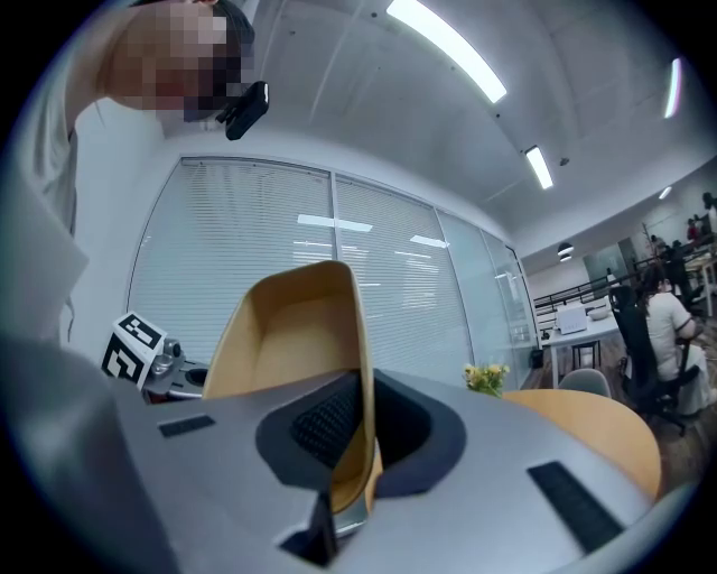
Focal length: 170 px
**Question:** When you look at this picture and think about how far things are from the camera, which would you say is nearer, the spot at pixel (398, 223) or the spot at pixel (447, 160)?
**Answer:** Pretty sure it's the spot at pixel (398, 223).

**Question:** What's the depth to the spot at pixel (268, 227)? No need to be exact.
**Answer:** The depth is 3 ft.

**Question:** How much distance separates the camera from the spot at pixel (391, 239)? No need to be exact.
**Answer:** Maybe 4 ft.

**Question:** Please tell me the depth of the spot at pixel (310, 175) as seen from the camera. No need to be exact.
**Answer:** Looks like 3 ft.

